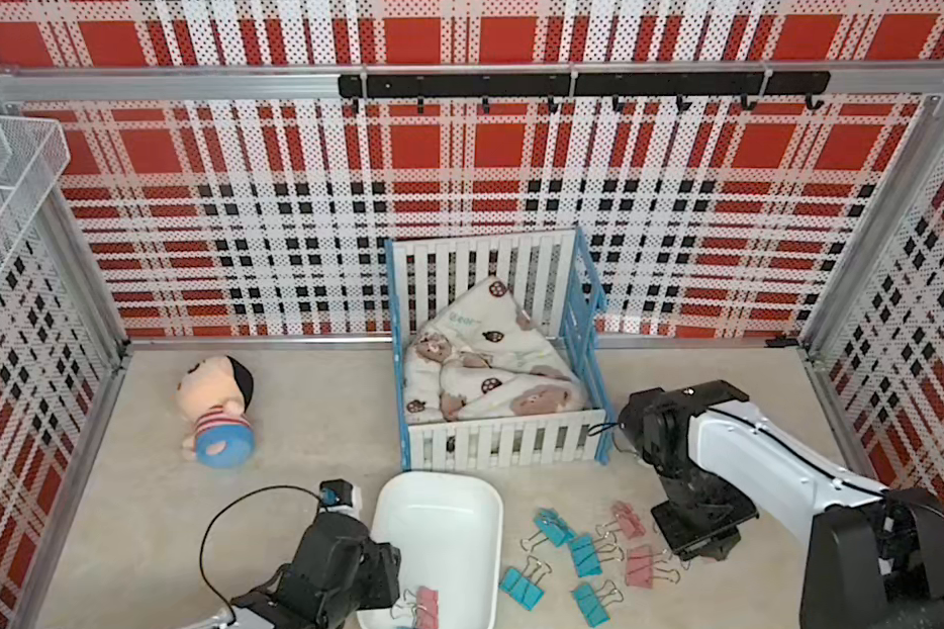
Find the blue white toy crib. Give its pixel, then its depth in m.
(500, 361), 1.175 m
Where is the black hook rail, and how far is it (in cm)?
(751, 89), 89.9 cm
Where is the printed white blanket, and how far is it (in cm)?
(482, 358), 118.5 cm
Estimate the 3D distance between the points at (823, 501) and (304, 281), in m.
0.879
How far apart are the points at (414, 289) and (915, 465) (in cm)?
75.7
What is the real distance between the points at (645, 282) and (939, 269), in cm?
40.2
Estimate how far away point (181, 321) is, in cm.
126.6
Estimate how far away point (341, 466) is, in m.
1.075
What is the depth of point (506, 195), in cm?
108.5
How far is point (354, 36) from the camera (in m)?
0.890
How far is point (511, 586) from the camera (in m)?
0.948
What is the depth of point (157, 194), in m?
1.068
